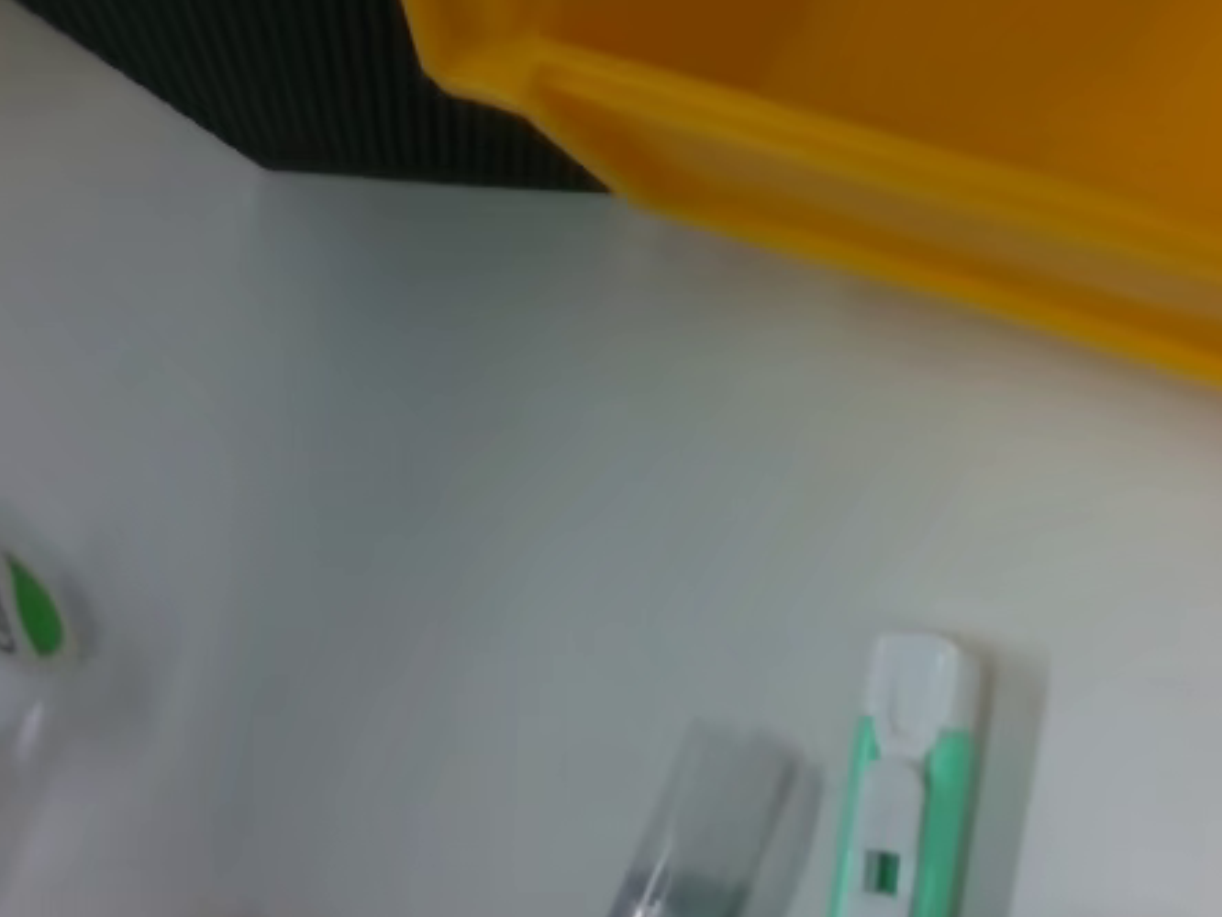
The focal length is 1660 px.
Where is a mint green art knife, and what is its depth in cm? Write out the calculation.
Position in the image: (909, 786)
Endpoints: (840, 847), (963, 864)
Span in the image = sqrt((963 - 840)^2 + (864 - 847)^2) = 124 px
Physical span ≈ 1.6 cm
Depth = focal length * physical span / span in the image = 1660 * 1.6 / 124 = 21.4 cm
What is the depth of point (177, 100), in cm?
26.0
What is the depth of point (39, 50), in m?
0.313
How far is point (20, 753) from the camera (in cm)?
27.0
